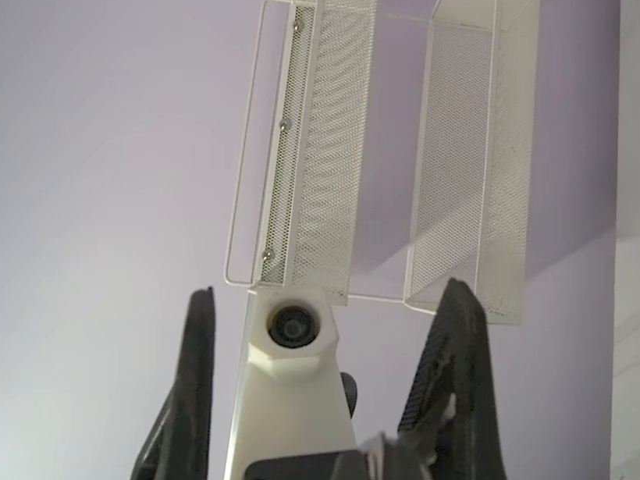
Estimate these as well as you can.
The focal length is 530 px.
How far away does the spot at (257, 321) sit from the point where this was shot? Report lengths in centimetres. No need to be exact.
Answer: Somewhere near 22 centimetres.
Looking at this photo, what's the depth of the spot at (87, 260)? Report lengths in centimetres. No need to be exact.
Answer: It's roughly 63 centimetres from the lens.
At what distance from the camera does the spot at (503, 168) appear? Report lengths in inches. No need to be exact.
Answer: That's 19 inches.
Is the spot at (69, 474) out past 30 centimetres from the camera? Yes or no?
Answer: Yes
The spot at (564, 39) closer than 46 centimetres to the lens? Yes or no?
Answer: No
